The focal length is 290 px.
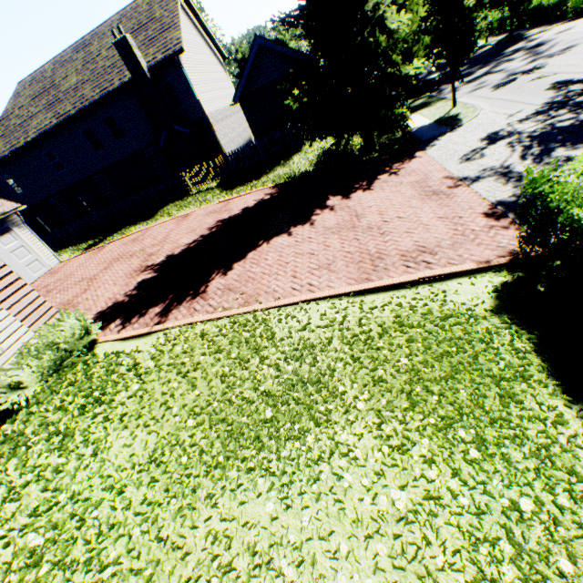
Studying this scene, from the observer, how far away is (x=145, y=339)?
715 centimetres

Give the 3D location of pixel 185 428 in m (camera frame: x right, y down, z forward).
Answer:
(-1.69, 2.18, 4.64)

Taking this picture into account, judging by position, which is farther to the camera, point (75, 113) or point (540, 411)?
point (75, 113)

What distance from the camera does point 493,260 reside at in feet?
19.1

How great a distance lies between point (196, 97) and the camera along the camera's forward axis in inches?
741

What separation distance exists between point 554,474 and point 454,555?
133 cm

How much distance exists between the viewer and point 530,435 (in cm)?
330

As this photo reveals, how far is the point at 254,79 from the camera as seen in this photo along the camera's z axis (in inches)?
714

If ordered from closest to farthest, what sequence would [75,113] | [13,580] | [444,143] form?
1. [13,580]
2. [444,143]
3. [75,113]

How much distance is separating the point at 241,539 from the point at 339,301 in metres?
4.22

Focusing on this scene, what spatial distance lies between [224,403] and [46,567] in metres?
2.65

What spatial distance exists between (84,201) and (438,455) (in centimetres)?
2982

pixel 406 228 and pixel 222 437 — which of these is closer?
pixel 222 437

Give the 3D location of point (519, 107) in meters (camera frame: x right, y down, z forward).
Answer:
(9.48, -7.63, 12.11)

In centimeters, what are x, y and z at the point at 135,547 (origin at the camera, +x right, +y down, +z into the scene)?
(-186, 305, 347)

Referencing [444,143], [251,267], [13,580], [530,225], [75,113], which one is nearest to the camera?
[13,580]

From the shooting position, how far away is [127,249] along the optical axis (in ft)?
47.0

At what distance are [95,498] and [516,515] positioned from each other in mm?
5089

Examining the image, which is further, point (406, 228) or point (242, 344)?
point (406, 228)

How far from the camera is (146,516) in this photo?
3727 millimetres

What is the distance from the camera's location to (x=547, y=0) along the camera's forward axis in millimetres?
24141

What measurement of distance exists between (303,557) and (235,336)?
3811mm

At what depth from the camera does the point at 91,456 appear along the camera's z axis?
451 cm
